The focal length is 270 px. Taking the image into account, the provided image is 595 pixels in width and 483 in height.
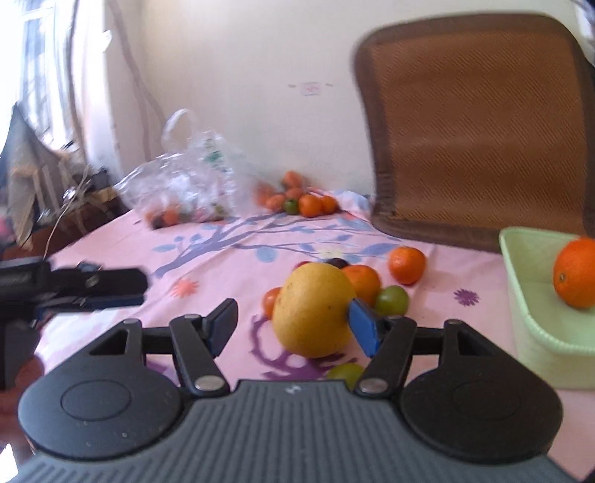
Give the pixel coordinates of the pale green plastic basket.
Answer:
(521, 297)

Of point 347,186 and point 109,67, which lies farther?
point 109,67

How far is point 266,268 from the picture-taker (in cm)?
31.2

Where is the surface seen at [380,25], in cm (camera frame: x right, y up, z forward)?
(13.8, 32.9, 31.9)

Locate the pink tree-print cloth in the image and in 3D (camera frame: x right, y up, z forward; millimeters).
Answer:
(222, 256), at (-86, -22, 346)

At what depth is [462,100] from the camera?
0.970 ft

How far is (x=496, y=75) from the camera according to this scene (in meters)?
0.24

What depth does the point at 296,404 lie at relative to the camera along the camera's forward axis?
50 millimetres

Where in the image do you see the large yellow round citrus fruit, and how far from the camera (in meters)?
(314, 308), 0.137 meters

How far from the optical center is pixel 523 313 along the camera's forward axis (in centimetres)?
11.2

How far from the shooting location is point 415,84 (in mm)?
328

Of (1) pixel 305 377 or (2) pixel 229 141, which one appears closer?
(1) pixel 305 377

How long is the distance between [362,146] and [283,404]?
0.45 meters

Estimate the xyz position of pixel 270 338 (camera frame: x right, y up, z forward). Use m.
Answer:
(-0.016, -0.080, 0.211)

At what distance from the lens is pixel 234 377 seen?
178mm

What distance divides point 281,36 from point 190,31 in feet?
0.99

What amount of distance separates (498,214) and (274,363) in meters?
0.36

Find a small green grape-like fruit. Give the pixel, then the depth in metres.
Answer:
(343, 369), 0.147 metres

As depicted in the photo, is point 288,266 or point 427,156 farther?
point 427,156

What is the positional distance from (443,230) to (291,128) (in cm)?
33.4

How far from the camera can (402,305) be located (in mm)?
199
